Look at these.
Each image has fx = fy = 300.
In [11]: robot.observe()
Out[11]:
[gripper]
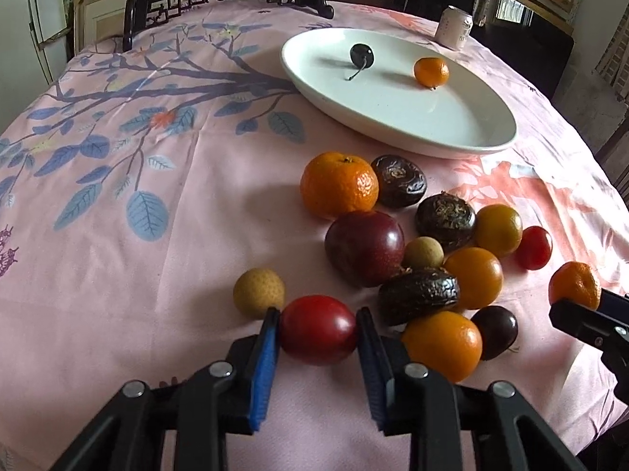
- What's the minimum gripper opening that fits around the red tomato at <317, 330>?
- About 2.9 cm
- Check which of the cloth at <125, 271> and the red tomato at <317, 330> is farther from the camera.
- The cloth
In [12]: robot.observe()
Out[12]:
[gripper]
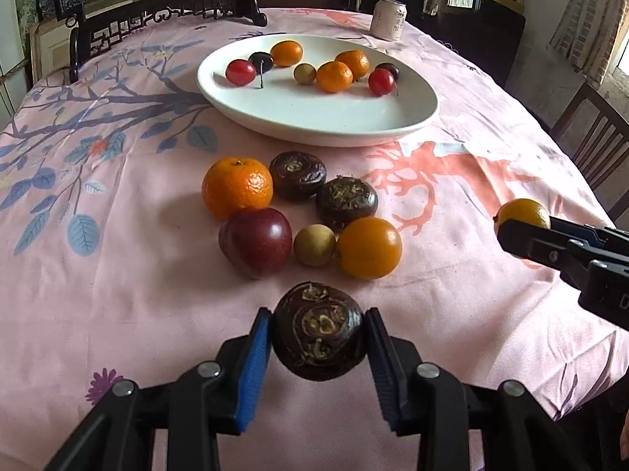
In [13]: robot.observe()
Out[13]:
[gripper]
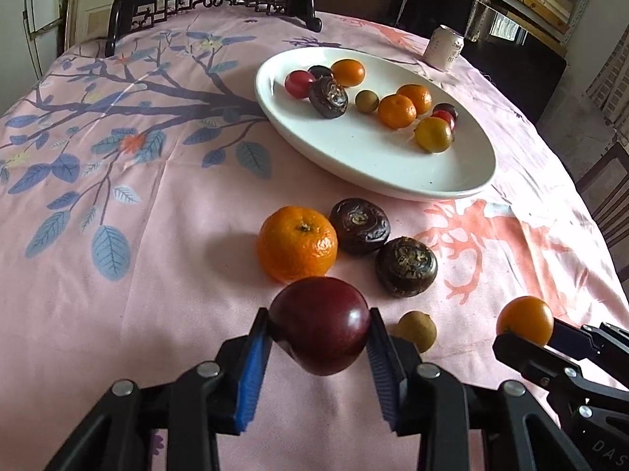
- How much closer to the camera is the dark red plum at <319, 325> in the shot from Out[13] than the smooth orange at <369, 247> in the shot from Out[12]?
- 5.4 cm
